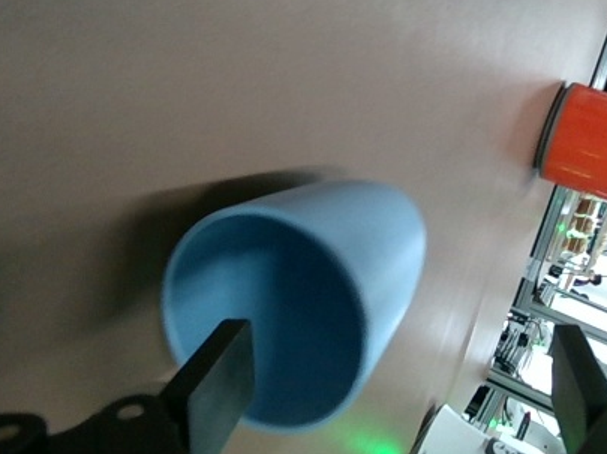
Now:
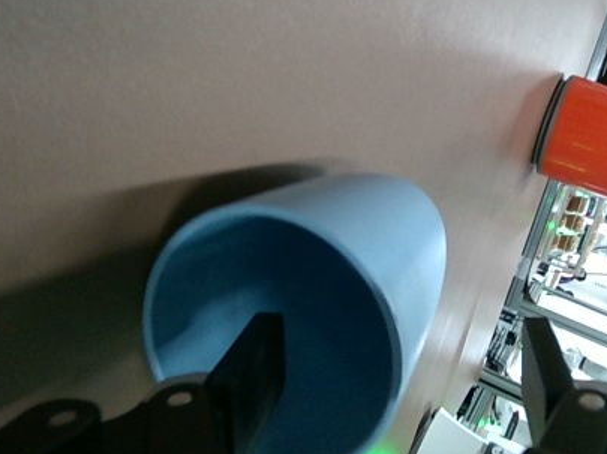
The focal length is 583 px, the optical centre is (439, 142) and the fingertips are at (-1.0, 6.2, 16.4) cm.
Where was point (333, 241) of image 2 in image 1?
[320, 241]
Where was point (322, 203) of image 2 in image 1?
[314, 206]
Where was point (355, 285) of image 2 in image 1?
[338, 281]
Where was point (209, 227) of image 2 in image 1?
[216, 224]
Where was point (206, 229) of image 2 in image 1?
[213, 226]
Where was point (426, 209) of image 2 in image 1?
[408, 212]
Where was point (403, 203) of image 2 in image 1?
[387, 207]
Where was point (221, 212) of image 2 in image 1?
[226, 211]
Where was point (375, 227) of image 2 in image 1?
[359, 228]
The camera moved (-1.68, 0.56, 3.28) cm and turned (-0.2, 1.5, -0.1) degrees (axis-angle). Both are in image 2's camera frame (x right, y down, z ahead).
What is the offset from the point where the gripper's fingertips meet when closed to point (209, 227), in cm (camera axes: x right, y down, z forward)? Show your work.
Same point in image 1: (216, 224)
Lens distortion: small
Corrected for the turn = (216, 224) rotated by (0.2, -1.5, 0.1) degrees = (198, 222)
Shift in x = 198 − 209 = -11 px
Pixels from centre = 198 − 439 = -241 px
Depth = (focal length × move right − pixels from centre × move ahead) / shift = (583 × (-1.68) − (-241) × 3.28) / (-11) = (-979.44 − (-790.48)) / (-11) = -188.96 / (-11) = 17.2 cm
Right of the camera = (x − centre x) × depth / focal length = (209 − 439) × 17.2 / 583 = -6.8 cm
Down from the camera = (y − centre y) × depth / focal length = (227 − 142) × 17.2 / 583 = 2.5 cm
Offset = (right, down, depth) − fingertips = (-6.8, 2.5, 17.2) − (-1.0, 6.2, 16.4) = (-5.8, -3.7, 0.8) cm
If I closed now, would that point be between the fingertips? no
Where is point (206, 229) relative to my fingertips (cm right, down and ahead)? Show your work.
Same point in image 1: (213, 226)
Lens distortion: small
Corrected for the turn = (213, 226) rotated by (0.2, -1.5, 0.1) degrees = (195, 224)
Shift in x = 195 − 206 = -11 px
Pixels from centre = 195 − 439 = -244 px
Depth = (focal length × move right − pixels from centre × move ahead) / shift = (583 × (-1.68) − (-244) × 3.28) / (-11) = (-979.44 − (-800.32)) / (-11) = -179.12 / (-11) = 16.3 cm
Right of the camera = (x − centre x) × depth / focal length = (206 − 439) × 16.3 / 583 = -6.5 cm
Down from the camera = (y − centre y) × depth / focal length = (229 − 142) × 16.3 / 583 = 2.4 cm
Offset = (right, down, depth) − fingertips = (-6.5, 2.4, 16.3) − (-1.0, 6.2, 16.4) = (-5.5, -3.8, -0.1) cm
If I closed now, would that point be between the fingertips? no
